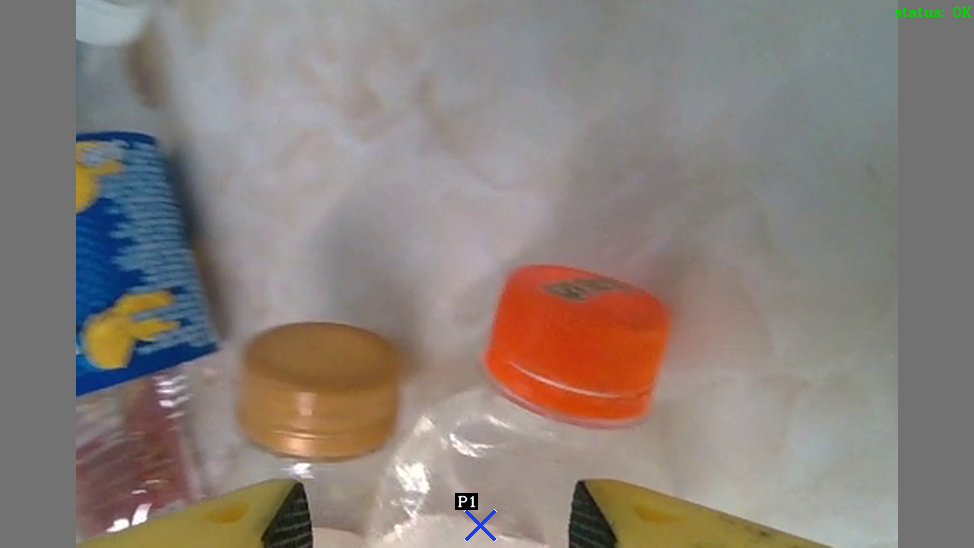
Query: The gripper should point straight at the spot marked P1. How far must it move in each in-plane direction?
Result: Right by 0.009 metres, down by 0.047 metres.
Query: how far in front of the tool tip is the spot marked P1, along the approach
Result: About 0.041 metres.
